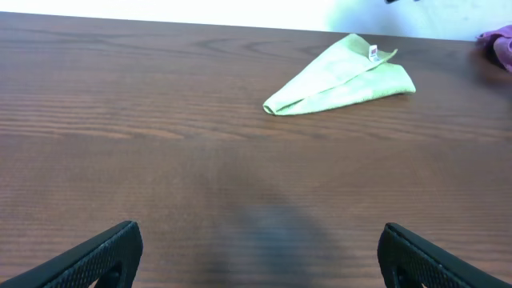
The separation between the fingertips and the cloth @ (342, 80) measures 37.2 cm.
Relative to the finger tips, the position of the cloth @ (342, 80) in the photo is higher.
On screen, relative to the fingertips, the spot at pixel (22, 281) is lower.
